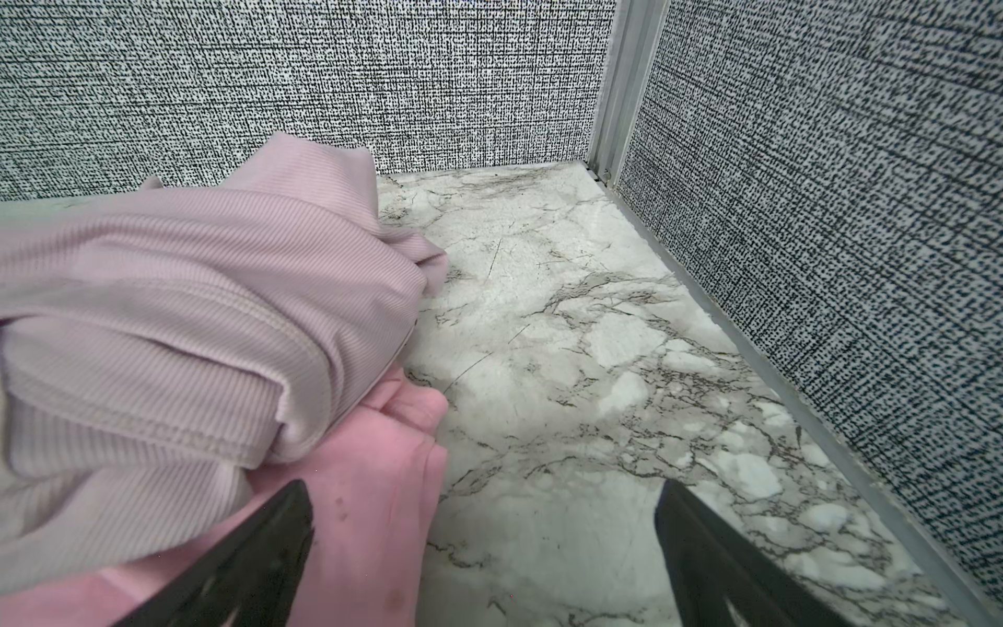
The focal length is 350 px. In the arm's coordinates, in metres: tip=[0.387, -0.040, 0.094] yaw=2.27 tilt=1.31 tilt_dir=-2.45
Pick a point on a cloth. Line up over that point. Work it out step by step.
Cloth: pixel (207, 316)
Going straight down, the gripper lands at: (481, 580)
Gap right in the image ≈ -0.091 m
Gap up in the image ≈ 0.047 m
Image right, in the arm's axes = (cos(yaw), sin(yaw)) = (cos(2.27), sin(2.27)) = (-0.644, 0.765)
Image up, in the arm's axes = (-sin(yaw), cos(yaw)) = (-0.765, -0.644)
Move = gap right * image right + gap up * image up = -0.091 * (-0.644, 0.765) + 0.047 * (-0.765, -0.644) = (0.023, -0.100) m
Goal = tip + move = (0.387, -0.040) + (0.023, -0.100) = (0.410, -0.140) m
Length of the move = sqrt(0.023^2 + (-0.100)^2) = 0.103 m
Lined up before the move (within 0.02 m)? 0.103 >= 0.02, so no
